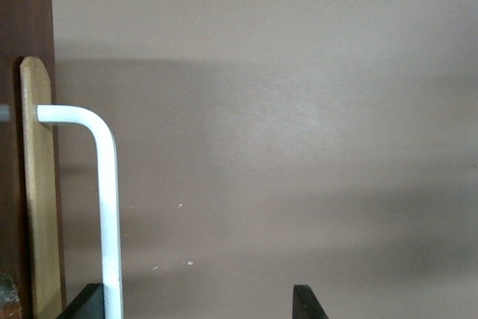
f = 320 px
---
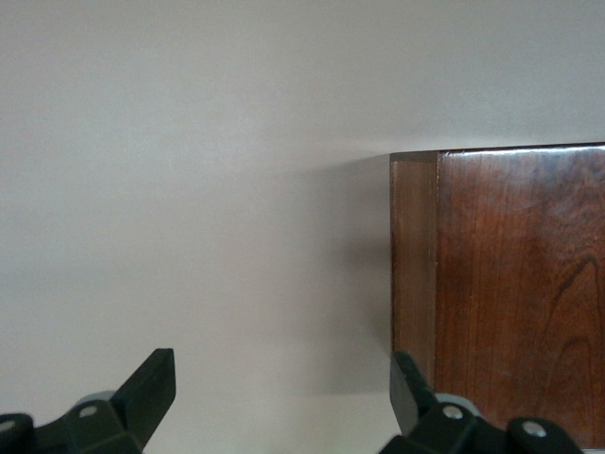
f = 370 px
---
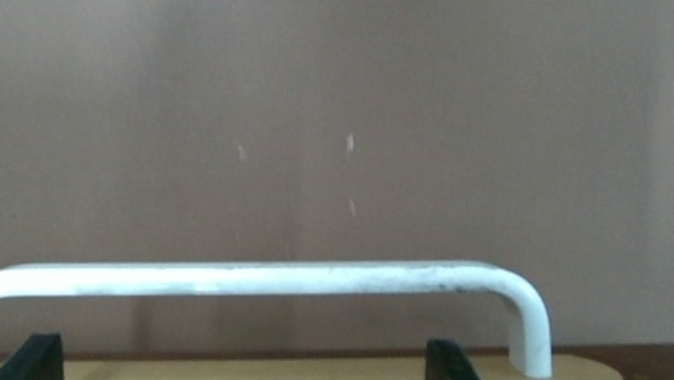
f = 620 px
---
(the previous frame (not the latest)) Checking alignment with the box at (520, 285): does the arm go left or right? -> right
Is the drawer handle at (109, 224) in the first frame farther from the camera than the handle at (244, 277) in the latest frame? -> no
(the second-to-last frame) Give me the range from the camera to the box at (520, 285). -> 14.9 in
